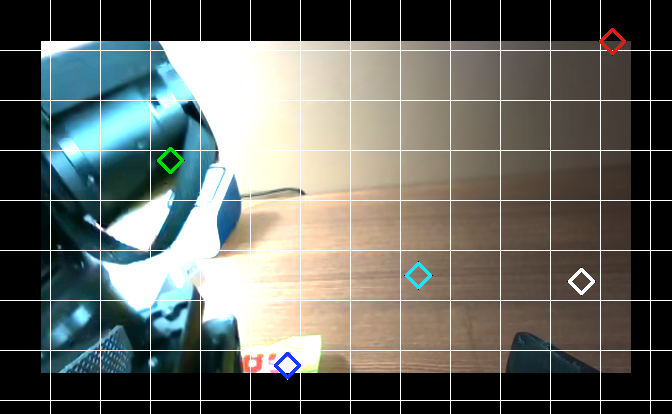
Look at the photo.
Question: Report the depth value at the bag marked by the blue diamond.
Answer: around 300 millimetres

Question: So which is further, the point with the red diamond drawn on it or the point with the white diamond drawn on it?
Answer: the point with the red diamond drawn on it

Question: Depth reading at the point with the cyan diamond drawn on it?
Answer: around 420 millimetres

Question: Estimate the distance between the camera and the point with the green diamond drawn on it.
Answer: around 148 millimetres

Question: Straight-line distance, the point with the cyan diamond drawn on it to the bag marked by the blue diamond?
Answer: around 179 millimetres

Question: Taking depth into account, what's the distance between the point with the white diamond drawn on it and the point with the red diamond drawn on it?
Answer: around 335 millimetres

